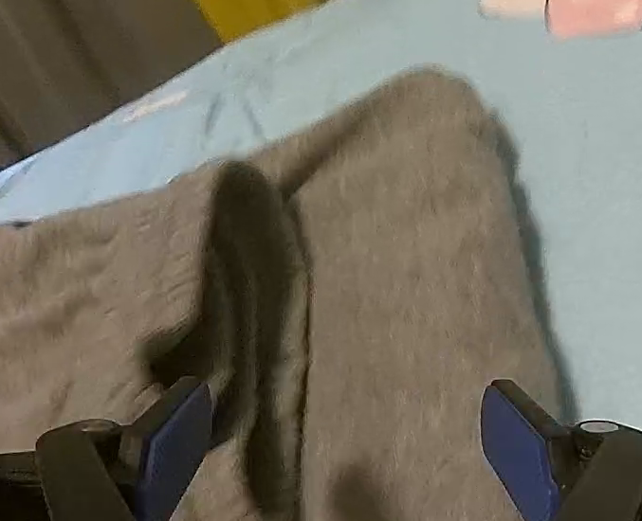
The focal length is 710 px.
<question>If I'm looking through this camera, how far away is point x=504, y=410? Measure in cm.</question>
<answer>11.5</answer>
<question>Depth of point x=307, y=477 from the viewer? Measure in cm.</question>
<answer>21.4</answer>
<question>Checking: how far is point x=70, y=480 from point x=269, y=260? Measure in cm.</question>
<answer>18.9</answer>
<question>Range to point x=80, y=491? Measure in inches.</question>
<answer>3.1</answer>
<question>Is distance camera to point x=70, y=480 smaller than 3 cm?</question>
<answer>No.</answer>
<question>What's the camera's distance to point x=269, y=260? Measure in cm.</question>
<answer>26.6</answer>
